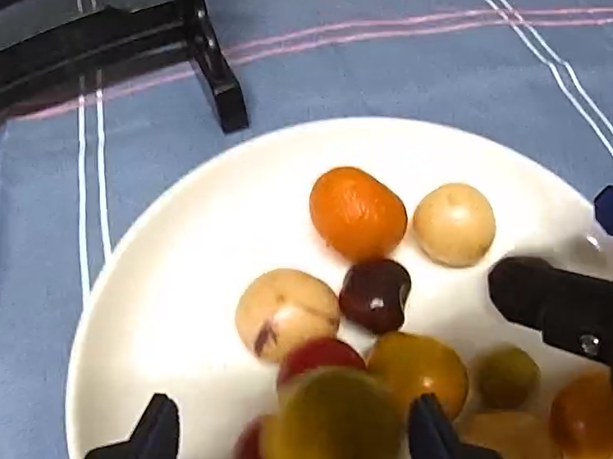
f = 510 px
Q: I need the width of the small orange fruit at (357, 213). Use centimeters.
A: 4.3 centimeters
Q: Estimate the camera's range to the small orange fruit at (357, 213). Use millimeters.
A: 202 millimeters
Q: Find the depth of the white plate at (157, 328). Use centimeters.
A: 20.5 centimeters
